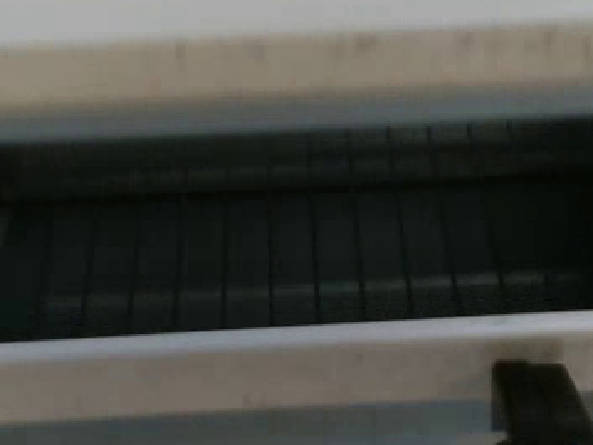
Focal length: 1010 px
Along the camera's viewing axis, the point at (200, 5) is 23 cm out.
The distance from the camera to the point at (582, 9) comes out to 22 cm.
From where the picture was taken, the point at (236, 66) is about 23 cm away.
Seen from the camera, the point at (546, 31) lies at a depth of 23 cm.
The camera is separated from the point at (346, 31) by 23 cm.
